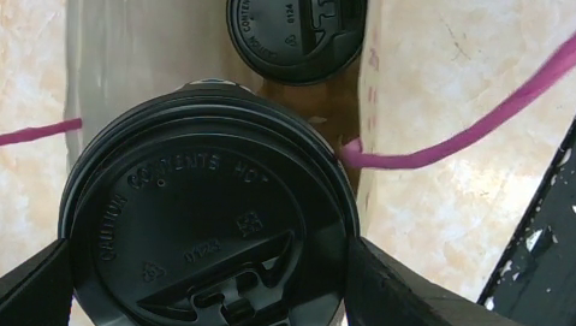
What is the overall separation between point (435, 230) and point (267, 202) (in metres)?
0.330

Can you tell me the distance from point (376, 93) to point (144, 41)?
21.9 cm

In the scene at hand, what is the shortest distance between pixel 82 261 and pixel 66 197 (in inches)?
0.73

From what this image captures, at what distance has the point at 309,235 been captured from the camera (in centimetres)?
14.3

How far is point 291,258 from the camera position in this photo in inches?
5.69

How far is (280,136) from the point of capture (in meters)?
0.139

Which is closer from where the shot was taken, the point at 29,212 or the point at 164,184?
the point at 164,184

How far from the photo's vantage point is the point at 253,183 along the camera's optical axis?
0.138 meters

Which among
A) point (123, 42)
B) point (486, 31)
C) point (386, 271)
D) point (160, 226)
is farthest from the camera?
point (123, 42)

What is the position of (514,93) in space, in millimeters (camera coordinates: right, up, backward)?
(167, 52, -419)

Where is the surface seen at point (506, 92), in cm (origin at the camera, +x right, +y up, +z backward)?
(16.2, 5.3, -42.0)

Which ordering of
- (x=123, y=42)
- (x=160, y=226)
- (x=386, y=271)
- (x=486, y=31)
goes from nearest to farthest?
(x=386, y=271) → (x=160, y=226) → (x=486, y=31) → (x=123, y=42)

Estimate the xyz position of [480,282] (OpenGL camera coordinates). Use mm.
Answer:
(151, -96, -437)

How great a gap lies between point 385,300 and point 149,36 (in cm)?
42.3

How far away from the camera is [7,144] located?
53.9 cm

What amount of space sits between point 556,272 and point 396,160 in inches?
5.67

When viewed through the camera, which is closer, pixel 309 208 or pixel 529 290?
pixel 309 208

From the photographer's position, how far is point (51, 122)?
522 millimetres

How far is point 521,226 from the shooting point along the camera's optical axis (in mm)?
429

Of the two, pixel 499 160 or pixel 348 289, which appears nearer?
pixel 348 289

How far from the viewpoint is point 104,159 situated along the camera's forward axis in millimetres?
135

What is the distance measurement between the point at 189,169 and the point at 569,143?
363 millimetres

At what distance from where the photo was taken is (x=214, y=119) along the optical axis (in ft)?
0.449
